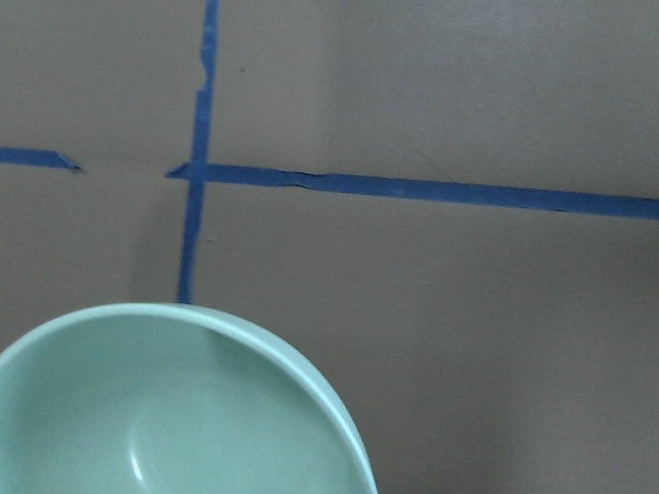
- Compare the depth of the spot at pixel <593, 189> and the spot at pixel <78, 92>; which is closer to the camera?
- The spot at pixel <593, 189>.
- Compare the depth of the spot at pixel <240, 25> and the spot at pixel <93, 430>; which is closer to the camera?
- The spot at pixel <93, 430>.
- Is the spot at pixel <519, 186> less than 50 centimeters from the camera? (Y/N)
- Y.
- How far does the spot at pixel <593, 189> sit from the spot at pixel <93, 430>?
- 24.6 centimeters.
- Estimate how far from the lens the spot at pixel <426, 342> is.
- 27.1 centimeters.
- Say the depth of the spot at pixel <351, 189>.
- 27.8 centimeters.
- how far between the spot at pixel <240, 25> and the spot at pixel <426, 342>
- 20.5 centimeters.
